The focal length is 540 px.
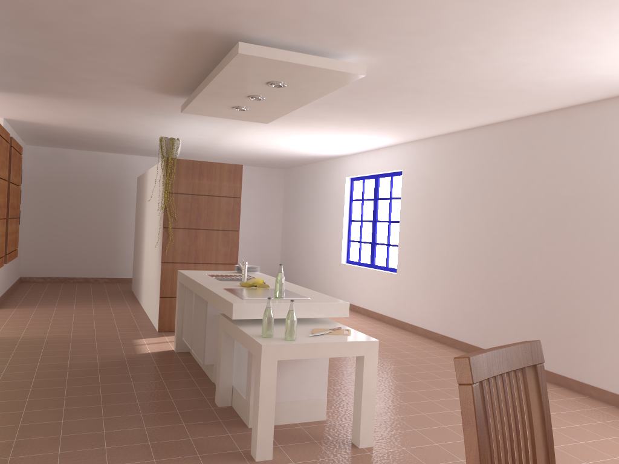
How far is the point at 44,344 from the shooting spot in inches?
209

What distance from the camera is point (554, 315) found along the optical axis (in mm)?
4875

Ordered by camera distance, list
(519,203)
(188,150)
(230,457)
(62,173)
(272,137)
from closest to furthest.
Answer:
(230,457) < (519,203) < (272,137) < (188,150) < (62,173)

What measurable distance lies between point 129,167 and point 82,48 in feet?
22.4

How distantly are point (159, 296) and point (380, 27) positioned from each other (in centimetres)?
414

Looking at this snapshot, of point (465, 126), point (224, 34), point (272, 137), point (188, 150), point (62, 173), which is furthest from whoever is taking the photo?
point (62, 173)

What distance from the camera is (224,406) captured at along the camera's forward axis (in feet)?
12.4

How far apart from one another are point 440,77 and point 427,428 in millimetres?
2555

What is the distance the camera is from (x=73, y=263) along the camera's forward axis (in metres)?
10.1

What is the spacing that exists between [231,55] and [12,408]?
8.98 feet

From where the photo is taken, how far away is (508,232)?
545 cm

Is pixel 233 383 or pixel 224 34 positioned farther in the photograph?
pixel 233 383

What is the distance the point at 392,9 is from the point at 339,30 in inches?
17.3

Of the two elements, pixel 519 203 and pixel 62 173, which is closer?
pixel 519 203

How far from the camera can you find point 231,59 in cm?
347

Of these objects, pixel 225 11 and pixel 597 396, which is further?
pixel 597 396

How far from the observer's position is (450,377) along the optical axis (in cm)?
488

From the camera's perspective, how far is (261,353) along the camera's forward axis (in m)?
2.94

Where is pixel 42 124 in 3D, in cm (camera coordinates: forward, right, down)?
(729, -363, -147)

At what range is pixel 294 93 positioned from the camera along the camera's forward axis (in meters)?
4.29

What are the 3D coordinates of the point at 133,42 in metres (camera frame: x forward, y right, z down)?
(3.66, -1.20, -1.29)

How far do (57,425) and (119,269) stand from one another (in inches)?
293

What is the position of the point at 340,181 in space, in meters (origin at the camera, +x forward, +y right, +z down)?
(9.12, 0.52, -0.86)
